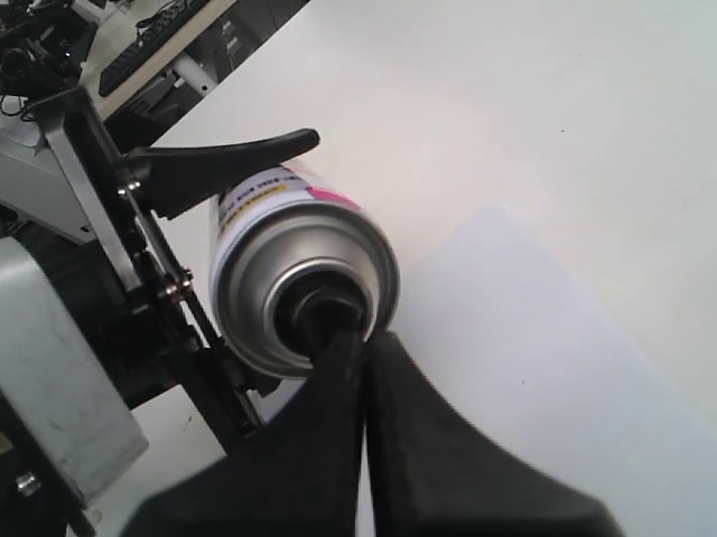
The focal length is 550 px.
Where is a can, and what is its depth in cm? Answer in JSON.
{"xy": [289, 234], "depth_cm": 16.9}
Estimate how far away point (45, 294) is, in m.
0.15
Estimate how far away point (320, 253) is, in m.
0.17
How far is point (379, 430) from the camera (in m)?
0.08
